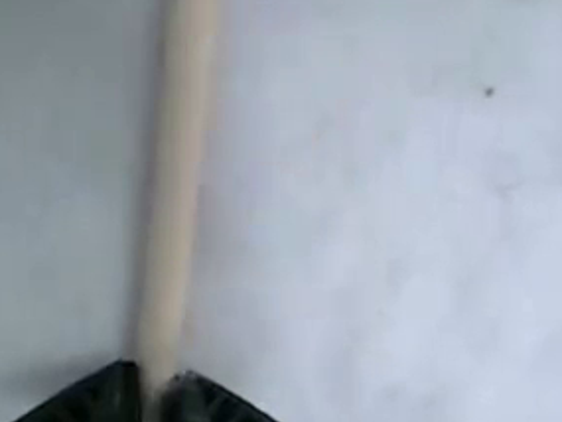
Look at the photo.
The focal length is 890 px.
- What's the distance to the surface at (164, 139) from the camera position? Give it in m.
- Roughly 0.115m
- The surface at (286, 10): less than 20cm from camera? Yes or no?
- Yes
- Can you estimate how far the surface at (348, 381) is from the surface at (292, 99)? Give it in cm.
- Roughly 3.9cm
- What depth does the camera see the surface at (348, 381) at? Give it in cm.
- Roughly 12.4cm
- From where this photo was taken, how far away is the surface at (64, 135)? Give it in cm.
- Roughly 11.3cm
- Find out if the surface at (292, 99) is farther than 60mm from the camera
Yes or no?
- Yes
